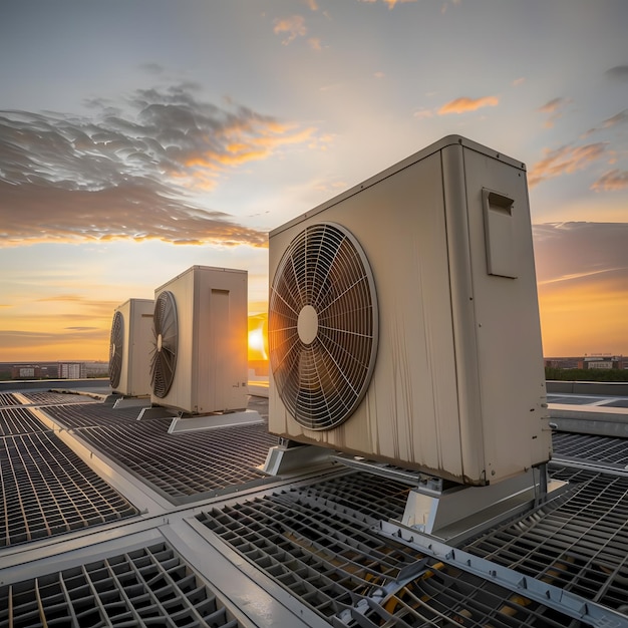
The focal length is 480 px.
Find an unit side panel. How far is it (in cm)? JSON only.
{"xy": [507, 318], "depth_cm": 110.3}
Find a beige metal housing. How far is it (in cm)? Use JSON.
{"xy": [440, 316], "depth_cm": 103.3}
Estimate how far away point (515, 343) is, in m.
1.118
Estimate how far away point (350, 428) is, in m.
1.258
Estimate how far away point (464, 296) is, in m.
1.000
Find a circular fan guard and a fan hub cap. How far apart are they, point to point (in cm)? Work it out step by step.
Circular fan guard: pixel (322, 325), depth ~ 130.8 cm
Fan hub cap: pixel (307, 324), depth ~ 136.9 cm
Gap in the image plane ~ 4.2 cm
Depth gap = 136.9 - 130.8 = 6.1 cm
Straight-line distance = sqrt(gap in the image plane**2 + depth gap**2) = sqrt(4.2**2 + 6.1**2) = 7.4 cm
